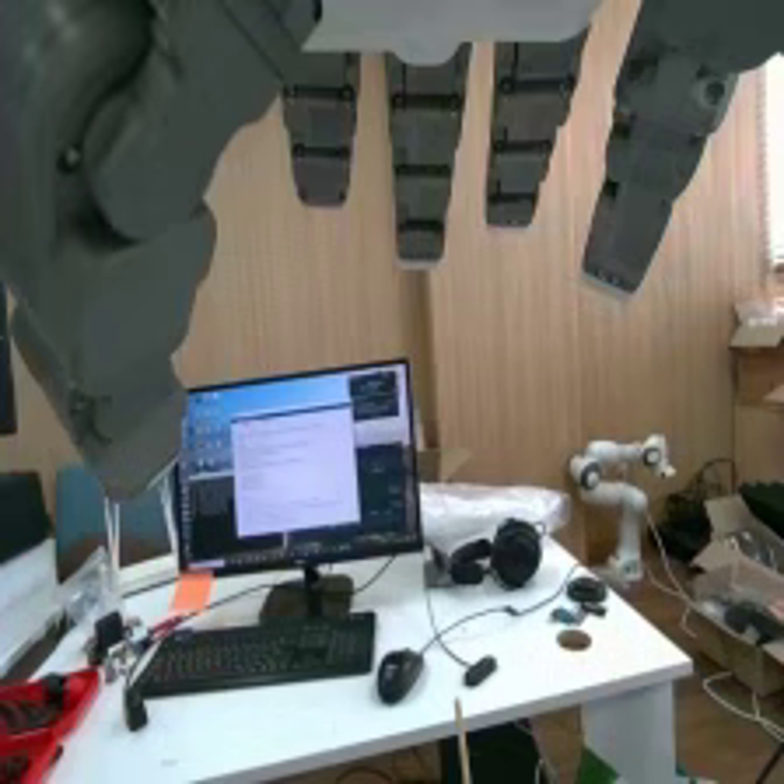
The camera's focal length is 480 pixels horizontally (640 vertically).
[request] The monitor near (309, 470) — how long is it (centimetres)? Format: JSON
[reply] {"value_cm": 54.2}
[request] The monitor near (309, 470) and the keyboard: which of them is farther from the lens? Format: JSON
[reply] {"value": "monitor"}
